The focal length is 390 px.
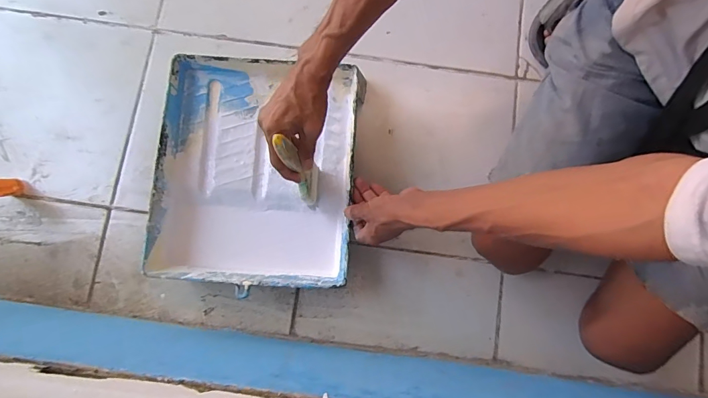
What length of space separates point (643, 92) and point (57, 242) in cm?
84.6

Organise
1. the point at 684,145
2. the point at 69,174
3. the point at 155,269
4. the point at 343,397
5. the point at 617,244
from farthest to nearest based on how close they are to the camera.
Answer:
the point at 69,174, the point at 155,269, the point at 684,145, the point at 343,397, the point at 617,244

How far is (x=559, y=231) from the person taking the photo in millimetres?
309

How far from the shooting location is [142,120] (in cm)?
66.5

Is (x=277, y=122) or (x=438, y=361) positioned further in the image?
(x=438, y=361)

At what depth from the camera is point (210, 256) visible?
24.04 inches

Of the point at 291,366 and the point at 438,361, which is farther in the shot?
the point at 438,361

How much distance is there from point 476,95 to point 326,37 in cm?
35.9

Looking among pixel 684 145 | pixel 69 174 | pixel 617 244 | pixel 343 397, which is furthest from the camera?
pixel 69 174

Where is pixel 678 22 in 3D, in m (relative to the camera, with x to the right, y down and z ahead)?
(0.313, -0.170, 0.380)

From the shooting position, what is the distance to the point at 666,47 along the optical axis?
0.401 metres

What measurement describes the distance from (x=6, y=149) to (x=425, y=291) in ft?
2.412

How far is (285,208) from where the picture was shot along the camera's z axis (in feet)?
2.066

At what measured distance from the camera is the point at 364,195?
58.0cm

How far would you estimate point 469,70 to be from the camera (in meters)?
0.690

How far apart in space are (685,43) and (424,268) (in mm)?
419

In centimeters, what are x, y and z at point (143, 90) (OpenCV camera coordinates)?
(-35.6, -18.3, 66.8)

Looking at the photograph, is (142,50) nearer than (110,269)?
No

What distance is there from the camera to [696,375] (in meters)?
0.625

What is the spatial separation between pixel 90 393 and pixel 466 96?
25.21 inches

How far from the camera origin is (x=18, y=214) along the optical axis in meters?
0.644

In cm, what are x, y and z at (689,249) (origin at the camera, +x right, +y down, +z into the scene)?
(20.8, 3.1, 24.5)

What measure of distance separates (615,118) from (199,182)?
22.64 inches
